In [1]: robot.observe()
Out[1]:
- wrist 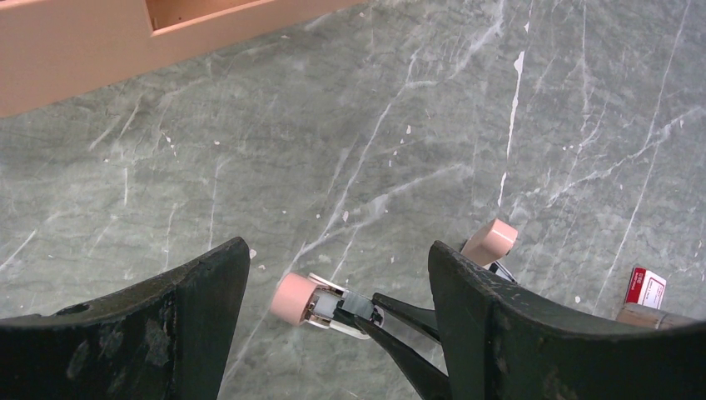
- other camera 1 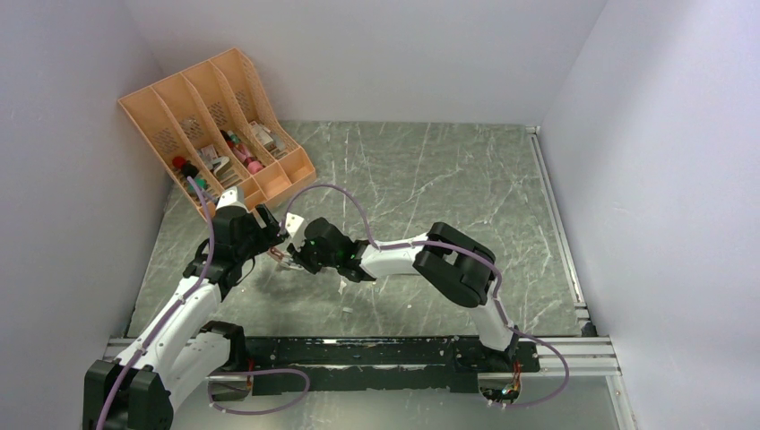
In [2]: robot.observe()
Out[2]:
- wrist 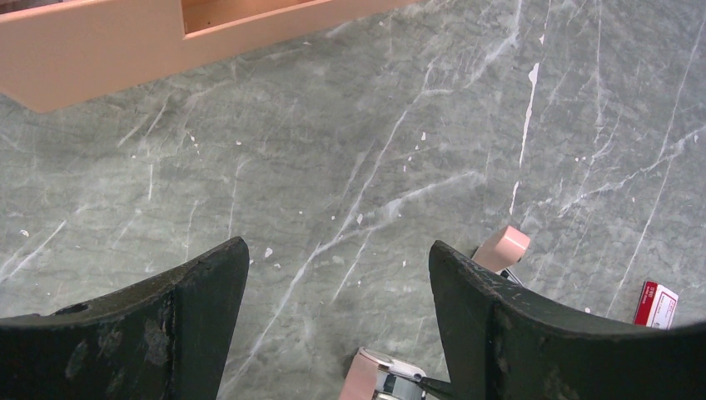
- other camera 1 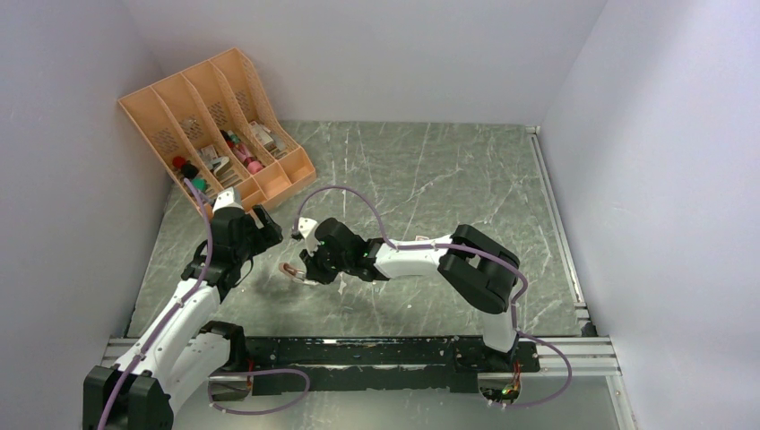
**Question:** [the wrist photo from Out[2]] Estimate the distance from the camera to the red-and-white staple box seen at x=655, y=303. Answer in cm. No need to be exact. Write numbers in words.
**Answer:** Thirty-six centimetres

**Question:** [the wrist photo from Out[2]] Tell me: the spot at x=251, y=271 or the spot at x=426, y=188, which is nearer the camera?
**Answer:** The spot at x=251, y=271

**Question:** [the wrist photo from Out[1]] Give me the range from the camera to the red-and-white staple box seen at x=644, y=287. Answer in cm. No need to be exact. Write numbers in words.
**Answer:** Thirty-six centimetres

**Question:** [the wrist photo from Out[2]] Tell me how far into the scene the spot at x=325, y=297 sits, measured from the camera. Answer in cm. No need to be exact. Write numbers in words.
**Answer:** Twenty-four centimetres

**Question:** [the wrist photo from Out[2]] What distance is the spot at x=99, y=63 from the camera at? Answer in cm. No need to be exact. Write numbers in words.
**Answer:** Seventeen centimetres

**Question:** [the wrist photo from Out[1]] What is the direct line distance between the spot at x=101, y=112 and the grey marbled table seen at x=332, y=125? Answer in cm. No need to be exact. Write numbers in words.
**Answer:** Fourteen centimetres

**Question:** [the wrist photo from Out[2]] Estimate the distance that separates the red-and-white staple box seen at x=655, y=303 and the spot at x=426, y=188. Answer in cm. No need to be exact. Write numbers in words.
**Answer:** Twenty-nine centimetres

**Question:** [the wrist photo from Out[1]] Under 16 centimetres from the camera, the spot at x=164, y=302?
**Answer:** Yes

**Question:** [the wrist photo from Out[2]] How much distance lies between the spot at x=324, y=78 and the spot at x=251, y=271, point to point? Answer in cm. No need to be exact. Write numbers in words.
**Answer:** Fourteen centimetres

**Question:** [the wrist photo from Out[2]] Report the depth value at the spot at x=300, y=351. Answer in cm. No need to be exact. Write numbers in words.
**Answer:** Twenty-four centimetres

